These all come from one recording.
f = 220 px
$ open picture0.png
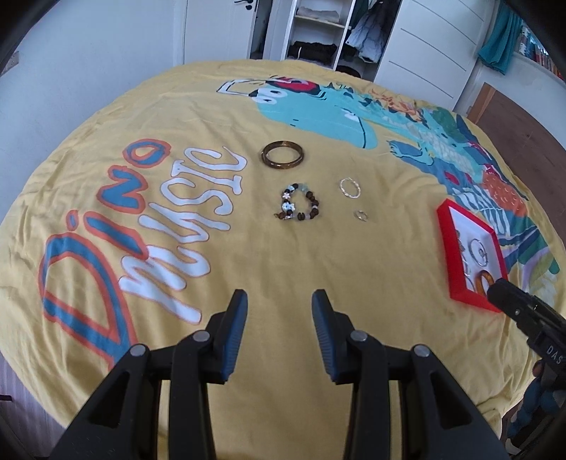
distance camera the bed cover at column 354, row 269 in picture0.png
The bed cover at column 354, row 269 in picture0.png sits about 263 millimetres away.

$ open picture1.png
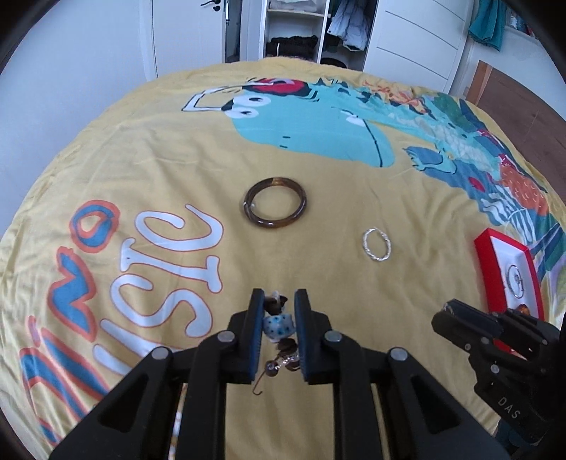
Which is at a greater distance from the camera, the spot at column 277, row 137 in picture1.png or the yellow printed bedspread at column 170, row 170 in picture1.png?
The spot at column 277, row 137 in picture1.png is the more distant one.

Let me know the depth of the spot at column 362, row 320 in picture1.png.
Roughly 189 millimetres.

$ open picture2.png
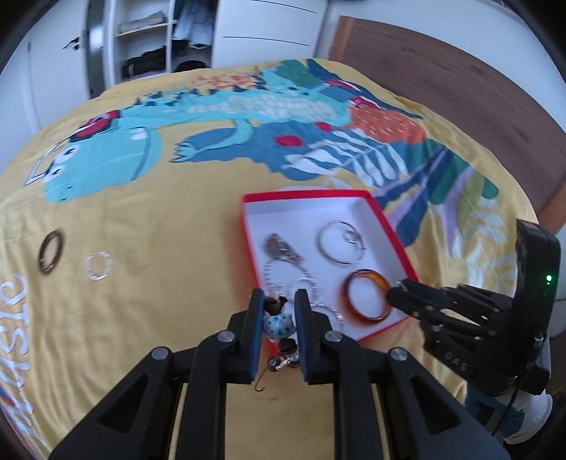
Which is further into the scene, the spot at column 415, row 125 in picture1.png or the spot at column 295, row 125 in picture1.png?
The spot at column 415, row 125 in picture1.png is further away.

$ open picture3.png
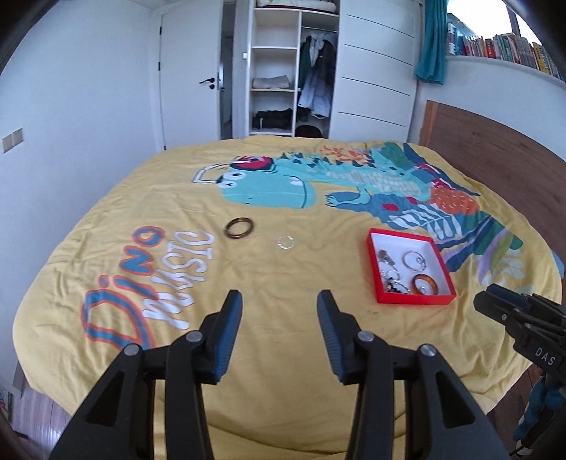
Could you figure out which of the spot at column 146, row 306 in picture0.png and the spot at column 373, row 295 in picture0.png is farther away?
The spot at column 373, row 295 in picture0.png is farther.

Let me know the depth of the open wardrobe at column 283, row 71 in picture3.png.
Estimated at 1607 millimetres.

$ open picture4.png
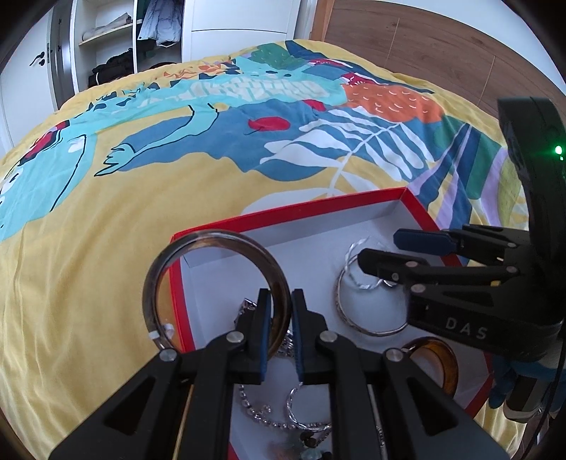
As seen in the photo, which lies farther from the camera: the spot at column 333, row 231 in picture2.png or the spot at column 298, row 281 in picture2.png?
The spot at column 333, row 231 in picture2.png, it's more distant.

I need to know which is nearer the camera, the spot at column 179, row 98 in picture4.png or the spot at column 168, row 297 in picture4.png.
The spot at column 168, row 297 in picture4.png is closer to the camera.

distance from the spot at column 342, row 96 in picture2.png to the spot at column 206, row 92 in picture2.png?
Straight line: 473 millimetres.

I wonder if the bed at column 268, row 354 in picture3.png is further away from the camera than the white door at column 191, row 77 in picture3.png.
No.

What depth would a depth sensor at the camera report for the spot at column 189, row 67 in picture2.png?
I'd estimate 1223 millimetres.

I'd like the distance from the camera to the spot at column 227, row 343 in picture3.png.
Depth: 83 millimetres.

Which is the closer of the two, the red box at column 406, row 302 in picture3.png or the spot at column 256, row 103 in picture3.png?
I'd say the red box at column 406, row 302 in picture3.png.

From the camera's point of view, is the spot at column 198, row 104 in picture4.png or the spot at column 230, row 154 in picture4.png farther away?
The spot at column 198, row 104 in picture4.png is the more distant one.

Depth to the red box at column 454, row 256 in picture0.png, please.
The camera is 283 millimetres from the red box at column 454, row 256 in picture0.png.

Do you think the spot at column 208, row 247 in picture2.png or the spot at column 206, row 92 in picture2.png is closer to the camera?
The spot at column 208, row 247 in picture2.png sits closer.

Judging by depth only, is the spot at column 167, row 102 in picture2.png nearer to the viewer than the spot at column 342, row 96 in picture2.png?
Yes.

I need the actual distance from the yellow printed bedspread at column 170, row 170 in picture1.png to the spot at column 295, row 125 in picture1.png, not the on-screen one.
About 241 millimetres apart.

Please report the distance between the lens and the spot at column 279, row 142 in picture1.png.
I'd estimate 331 millimetres.

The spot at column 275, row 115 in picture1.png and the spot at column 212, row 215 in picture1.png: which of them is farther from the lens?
The spot at column 275, row 115 in picture1.png, it's more distant.

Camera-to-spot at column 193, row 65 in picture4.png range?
Maybe 608 millimetres.

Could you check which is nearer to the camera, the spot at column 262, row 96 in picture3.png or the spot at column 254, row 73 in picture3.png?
It's the spot at column 254, row 73 in picture3.png.

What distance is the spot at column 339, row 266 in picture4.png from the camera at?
It's roughly 162 millimetres from the lens.

